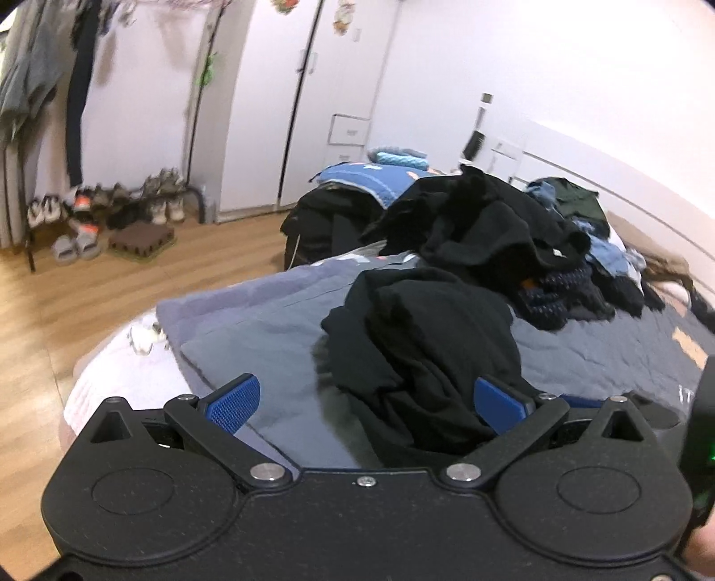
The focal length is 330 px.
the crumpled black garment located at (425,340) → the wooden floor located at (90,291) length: 1.39m.
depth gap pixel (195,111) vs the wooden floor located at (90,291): 0.49m.
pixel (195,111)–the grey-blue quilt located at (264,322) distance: 1.78m.
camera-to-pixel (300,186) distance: 2.05m.
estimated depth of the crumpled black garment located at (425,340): 0.28m.
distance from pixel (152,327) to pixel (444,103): 2.18m.
